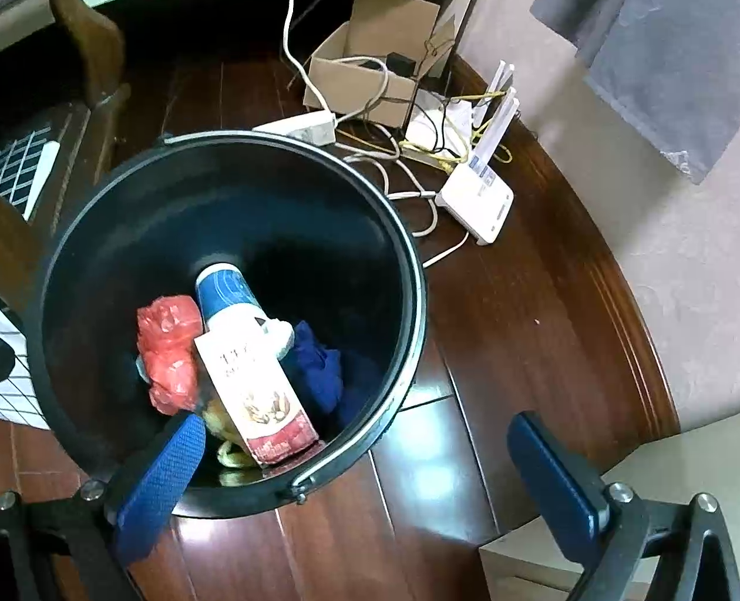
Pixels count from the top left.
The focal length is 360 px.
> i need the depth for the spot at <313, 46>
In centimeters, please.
75.8
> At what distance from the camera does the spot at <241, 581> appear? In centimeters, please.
28.7
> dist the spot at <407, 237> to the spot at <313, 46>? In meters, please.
0.847
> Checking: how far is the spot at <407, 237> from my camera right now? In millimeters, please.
209
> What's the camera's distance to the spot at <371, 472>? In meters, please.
0.372
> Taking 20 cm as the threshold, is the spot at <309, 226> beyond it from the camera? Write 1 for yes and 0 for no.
1
